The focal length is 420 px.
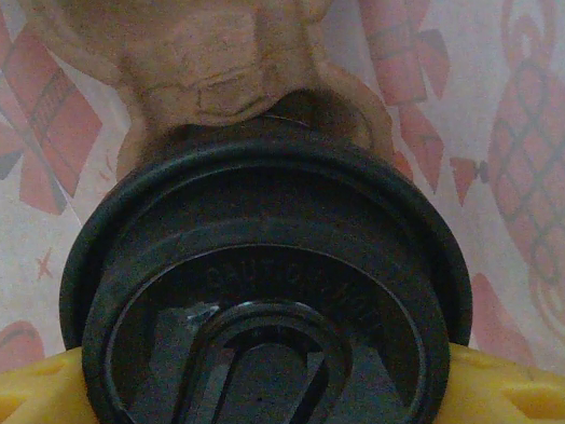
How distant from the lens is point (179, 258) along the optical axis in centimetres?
6.8

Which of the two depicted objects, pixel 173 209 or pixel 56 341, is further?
pixel 56 341

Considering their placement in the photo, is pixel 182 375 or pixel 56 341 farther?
pixel 56 341

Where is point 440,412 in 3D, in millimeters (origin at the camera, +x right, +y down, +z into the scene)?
(31, 39, 84)

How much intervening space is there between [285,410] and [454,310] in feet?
0.14

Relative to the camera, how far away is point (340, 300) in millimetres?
74

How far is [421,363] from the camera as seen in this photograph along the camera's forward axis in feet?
0.26

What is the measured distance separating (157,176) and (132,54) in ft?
0.21

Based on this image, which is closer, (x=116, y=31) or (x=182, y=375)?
(x=182, y=375)

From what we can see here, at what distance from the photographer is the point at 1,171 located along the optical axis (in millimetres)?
116

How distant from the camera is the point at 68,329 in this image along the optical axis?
0.289 ft

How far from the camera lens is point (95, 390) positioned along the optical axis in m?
0.08

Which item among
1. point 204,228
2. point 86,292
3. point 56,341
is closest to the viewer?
point 204,228

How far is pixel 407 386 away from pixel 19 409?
0.07 meters

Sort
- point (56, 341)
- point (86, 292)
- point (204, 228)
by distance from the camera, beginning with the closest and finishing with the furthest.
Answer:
point (204, 228)
point (86, 292)
point (56, 341)

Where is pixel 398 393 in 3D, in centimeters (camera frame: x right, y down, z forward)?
(2.2, 3.5, 8.2)

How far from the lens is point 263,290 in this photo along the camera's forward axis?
0.07 metres

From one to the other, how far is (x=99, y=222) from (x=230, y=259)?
2.9cm

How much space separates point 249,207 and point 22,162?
3.68 inches

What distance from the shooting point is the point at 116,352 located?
0.08 metres

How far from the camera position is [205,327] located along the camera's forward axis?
74 millimetres

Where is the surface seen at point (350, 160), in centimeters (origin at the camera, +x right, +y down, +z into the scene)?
(1.2, -1.0, 7.8)

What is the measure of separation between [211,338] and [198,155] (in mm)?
33
